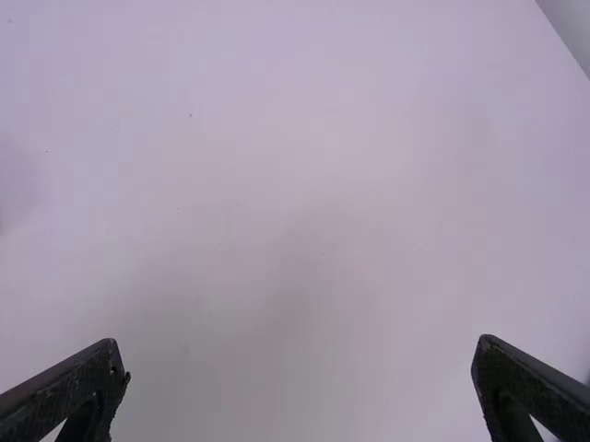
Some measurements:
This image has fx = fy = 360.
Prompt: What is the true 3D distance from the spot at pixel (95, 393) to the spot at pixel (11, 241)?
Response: approx. 114 mm

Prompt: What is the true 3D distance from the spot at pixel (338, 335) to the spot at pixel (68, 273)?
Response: approx. 141 mm

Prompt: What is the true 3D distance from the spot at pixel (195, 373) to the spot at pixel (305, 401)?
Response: approx. 61 mm

